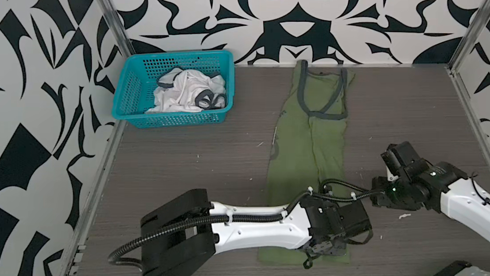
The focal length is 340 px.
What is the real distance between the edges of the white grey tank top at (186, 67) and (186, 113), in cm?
13.9
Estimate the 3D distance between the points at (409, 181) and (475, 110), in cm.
68.0
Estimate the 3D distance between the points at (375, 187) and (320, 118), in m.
0.324
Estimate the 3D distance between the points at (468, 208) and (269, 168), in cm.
54.5
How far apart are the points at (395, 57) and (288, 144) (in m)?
0.561
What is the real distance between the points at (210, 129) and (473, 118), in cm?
88.6
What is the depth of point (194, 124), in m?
1.053
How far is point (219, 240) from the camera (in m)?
0.445
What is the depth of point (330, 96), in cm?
113.0
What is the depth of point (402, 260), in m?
0.816
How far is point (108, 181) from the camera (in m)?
0.956
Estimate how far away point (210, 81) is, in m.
1.058
